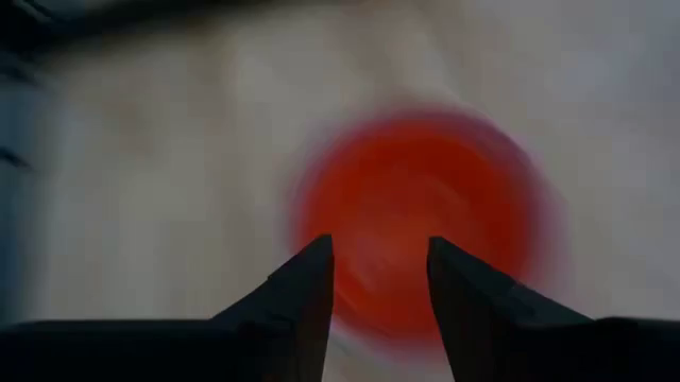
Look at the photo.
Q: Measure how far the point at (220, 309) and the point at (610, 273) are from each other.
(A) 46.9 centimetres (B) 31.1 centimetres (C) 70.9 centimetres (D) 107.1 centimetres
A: (B)
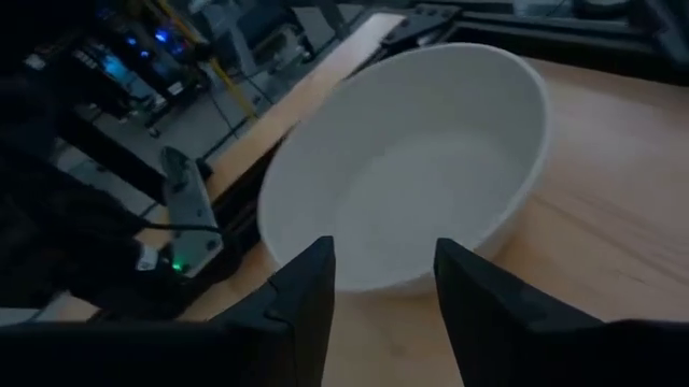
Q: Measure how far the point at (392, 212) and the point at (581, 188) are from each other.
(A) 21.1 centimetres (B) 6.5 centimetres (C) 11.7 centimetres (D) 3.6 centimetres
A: (C)
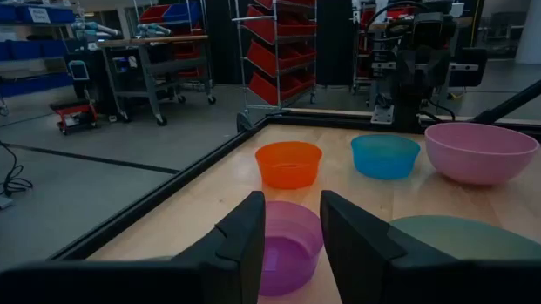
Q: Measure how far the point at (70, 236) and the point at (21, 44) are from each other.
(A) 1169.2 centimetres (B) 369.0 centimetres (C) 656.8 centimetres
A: (B)
